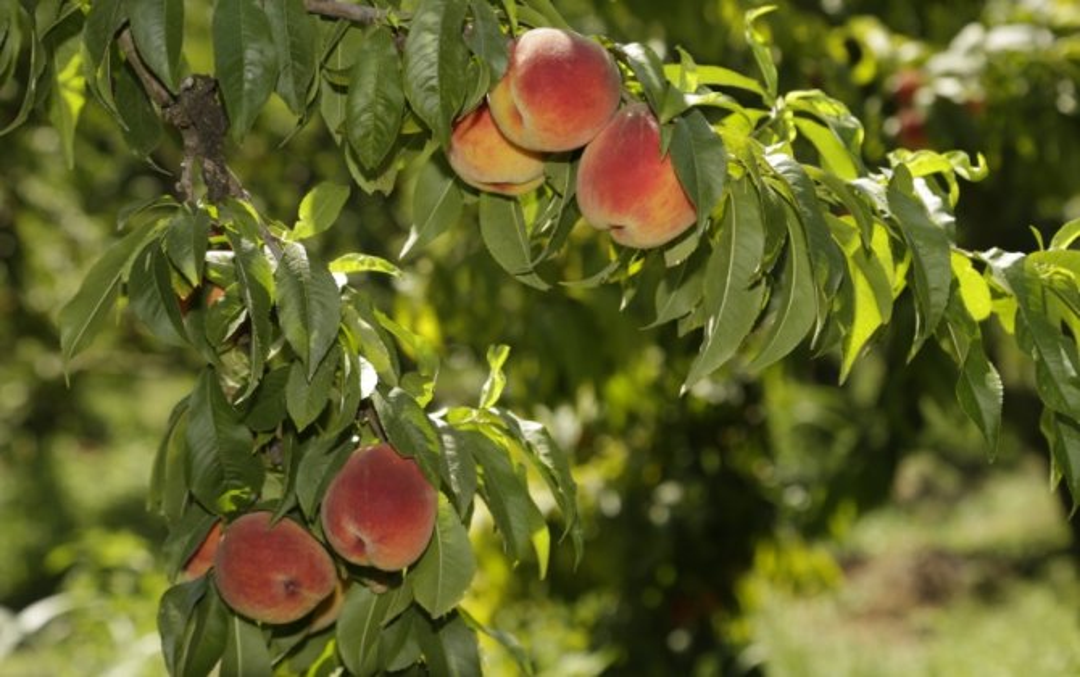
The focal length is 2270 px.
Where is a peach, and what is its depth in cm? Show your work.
Pixel: (632, 182)
Edge pixels: (611, 120), (653, 245)
Span in pixels = √((653 - 611)² + (245 - 120)²) = 132 px
Real span ≈ 7.3 cm
Distance from the camera = focal length × real span / span in pixels = 2270 × 7.3 / 132 = 125.5 cm
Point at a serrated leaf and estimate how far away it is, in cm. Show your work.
Pixel: (731, 282)
Edge pixels: (692, 386), (751, 184)
Span in pixels = √((751 - 692)² + (386 - 184)²) = 210 px
Real span ≈ 11.4 cm
Distance from the camera = focal length × real span / span in pixels = 2270 × 11.4 / 210 = 123.2 cm
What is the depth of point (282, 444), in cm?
134.0
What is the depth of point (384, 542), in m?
1.257
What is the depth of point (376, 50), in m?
1.251
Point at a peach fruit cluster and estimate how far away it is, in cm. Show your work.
Pixel: (300, 563)
Edge pixels: (220, 592), (436, 489)
Span in pixels = √((436 - 220)² + (592 - 489)²) = 239 px
Real span ≈ 13.7 cm
Distance from the camera = focal length × real span / span in pixels = 2270 × 13.7 / 239 = 130.1 cm
